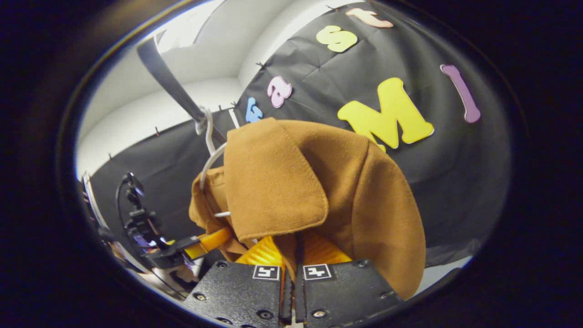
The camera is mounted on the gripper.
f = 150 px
The distance from the camera to the point at (266, 219) is 6.6cm.
The distance from the camera to the point at (280, 213) is 6.8cm.
The distance from the camera to the point at (176, 227) is 84.3cm.
